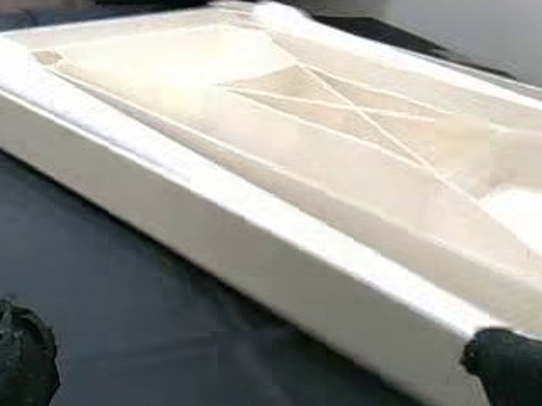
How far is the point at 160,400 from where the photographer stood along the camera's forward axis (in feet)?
0.739

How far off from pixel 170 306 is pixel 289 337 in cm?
4.9

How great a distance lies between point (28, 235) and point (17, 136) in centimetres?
8.4

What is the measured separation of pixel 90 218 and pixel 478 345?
0.255 m

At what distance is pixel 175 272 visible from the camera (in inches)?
11.73

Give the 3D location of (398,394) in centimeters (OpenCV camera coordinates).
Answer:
(4.5, 6.8, 24.5)

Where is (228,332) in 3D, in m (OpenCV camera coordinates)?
(-0.016, 0.050, 0.265)

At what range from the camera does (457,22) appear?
763 mm

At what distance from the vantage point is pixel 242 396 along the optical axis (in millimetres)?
232

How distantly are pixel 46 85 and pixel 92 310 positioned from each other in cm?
16.3

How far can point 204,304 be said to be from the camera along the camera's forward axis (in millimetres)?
280

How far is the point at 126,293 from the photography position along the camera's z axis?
279 mm

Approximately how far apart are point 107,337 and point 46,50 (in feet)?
0.824

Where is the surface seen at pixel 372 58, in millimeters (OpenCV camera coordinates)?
(77, -109, 542)

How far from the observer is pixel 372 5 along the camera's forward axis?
85.7 centimetres

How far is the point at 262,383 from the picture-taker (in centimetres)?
24.0

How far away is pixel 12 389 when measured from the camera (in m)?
0.082
